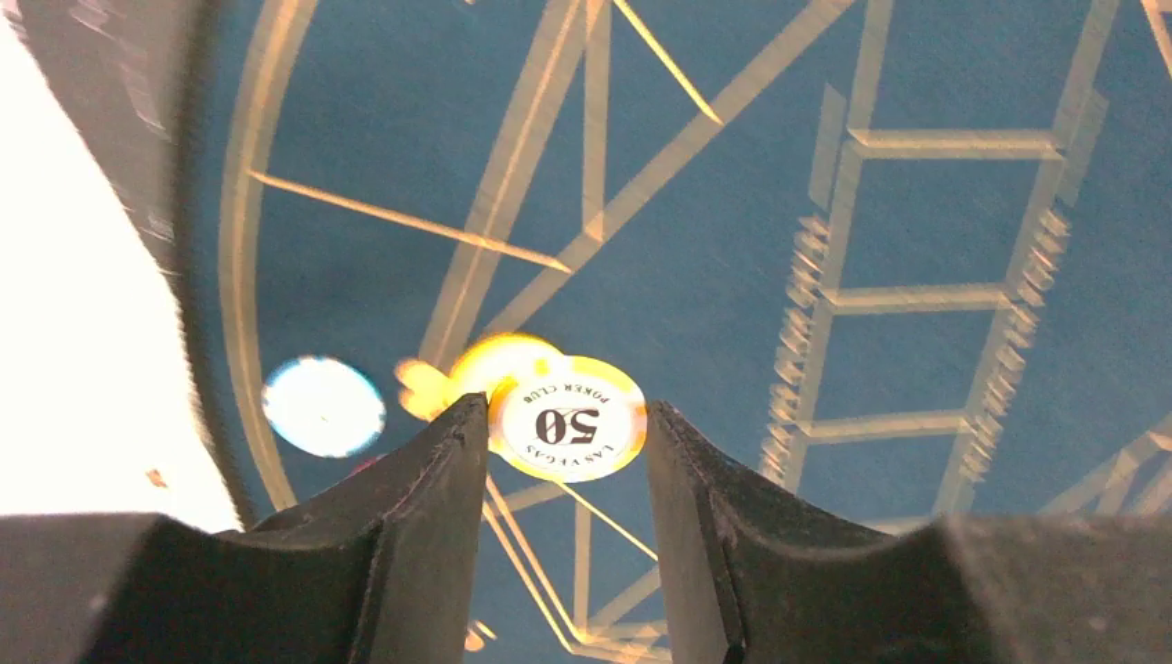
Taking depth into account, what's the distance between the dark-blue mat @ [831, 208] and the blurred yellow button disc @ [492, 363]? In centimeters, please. About 14.3 centimeters.
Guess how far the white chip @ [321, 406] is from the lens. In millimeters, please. About 230 millimeters.
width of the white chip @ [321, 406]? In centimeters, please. About 4.6 centimeters.
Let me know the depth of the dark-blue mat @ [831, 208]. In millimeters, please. About 230 millimeters.
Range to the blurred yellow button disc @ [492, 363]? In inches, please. About 9.0 inches.
